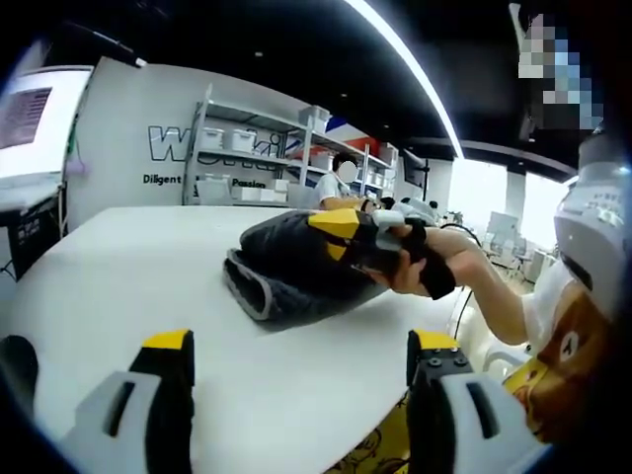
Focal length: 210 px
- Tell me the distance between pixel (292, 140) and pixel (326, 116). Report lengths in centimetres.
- 69 centimeters.
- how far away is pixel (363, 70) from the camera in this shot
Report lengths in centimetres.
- 235 centimeters.
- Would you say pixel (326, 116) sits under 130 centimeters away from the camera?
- No.
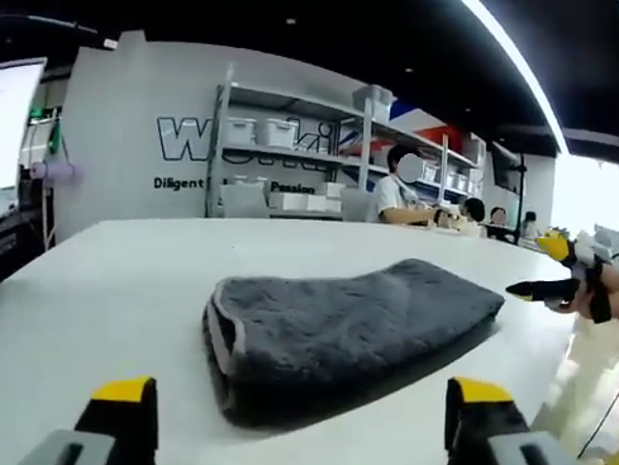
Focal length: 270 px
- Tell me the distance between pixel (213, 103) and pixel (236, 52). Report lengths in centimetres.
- 70 centimeters.
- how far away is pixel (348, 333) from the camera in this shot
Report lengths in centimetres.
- 20 centimeters.
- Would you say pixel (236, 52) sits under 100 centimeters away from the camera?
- No.
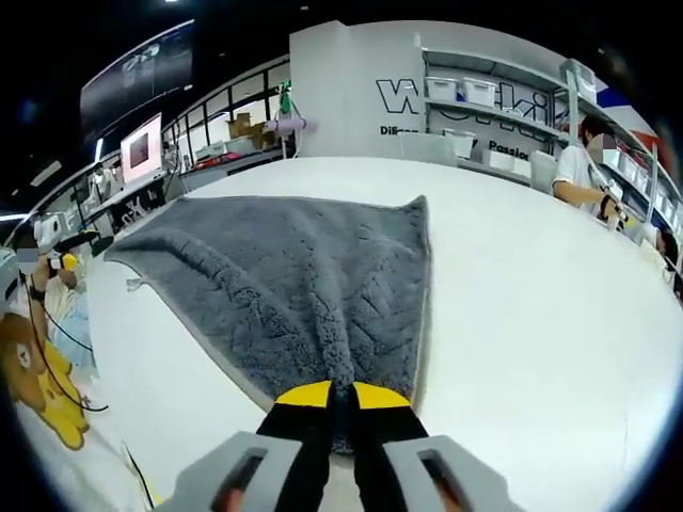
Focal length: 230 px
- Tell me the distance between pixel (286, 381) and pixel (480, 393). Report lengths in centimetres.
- 12 centimeters.
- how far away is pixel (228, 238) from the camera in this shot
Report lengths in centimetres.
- 28 centimeters.
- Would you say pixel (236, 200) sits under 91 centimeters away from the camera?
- Yes.
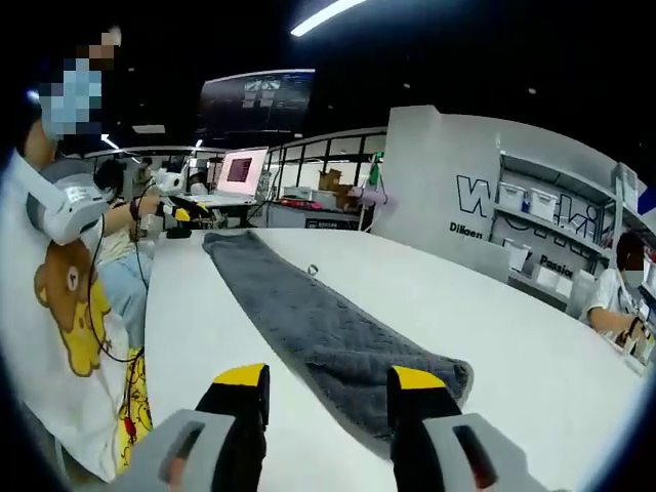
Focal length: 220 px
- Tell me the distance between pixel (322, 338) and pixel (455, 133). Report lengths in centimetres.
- 300 centimeters.
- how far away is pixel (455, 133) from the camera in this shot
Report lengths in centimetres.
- 206 centimeters.
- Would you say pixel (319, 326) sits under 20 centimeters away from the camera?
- No.
